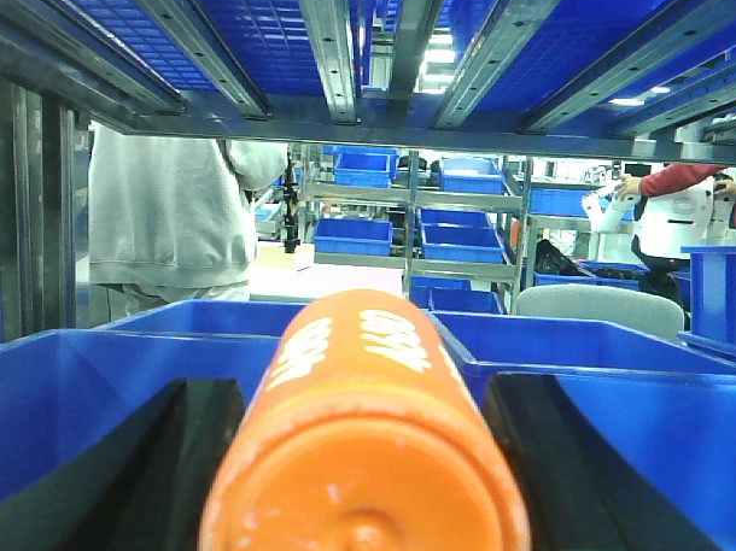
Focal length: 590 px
How long would a straight line from pixel x=614, y=312 to the blue bin @ x=89, y=392 be? Not visible? Then just say "null".
about 51.2 inches

